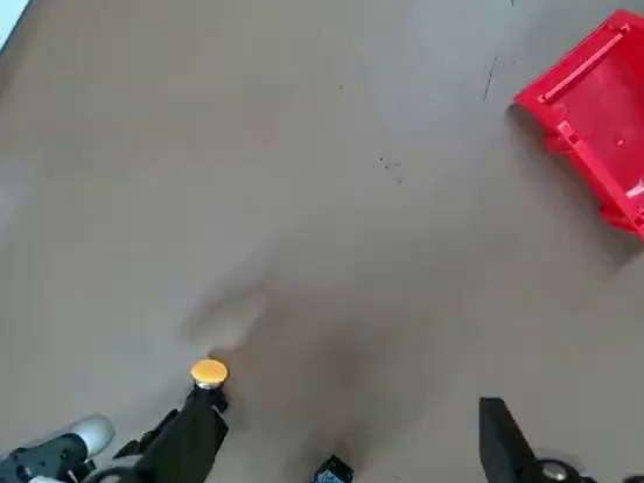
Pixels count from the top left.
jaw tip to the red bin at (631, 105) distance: 15.8 inches
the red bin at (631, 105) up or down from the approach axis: up
